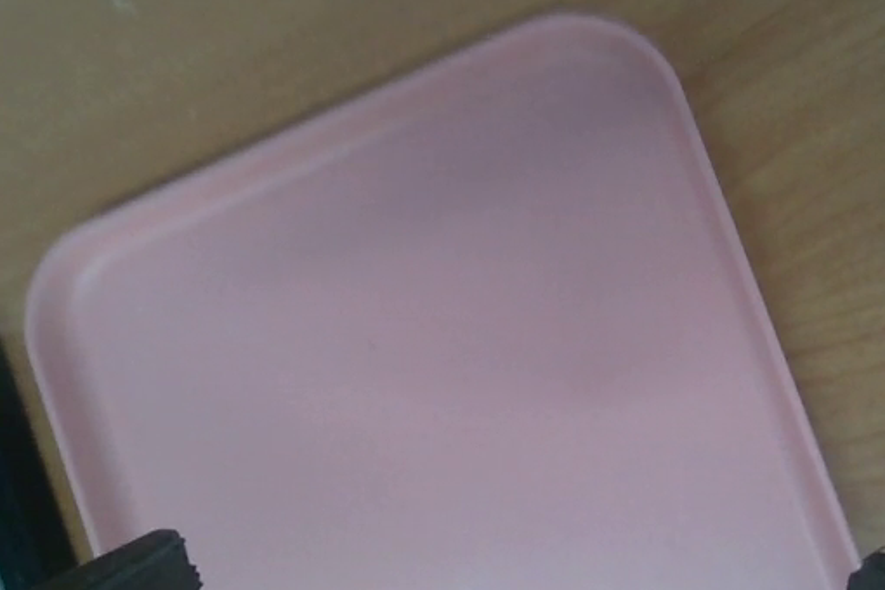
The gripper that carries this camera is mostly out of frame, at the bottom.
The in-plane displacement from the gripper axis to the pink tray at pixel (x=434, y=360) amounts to 0.029 m left and 0.024 m down.
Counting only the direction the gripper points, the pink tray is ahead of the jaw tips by 0.115 m.
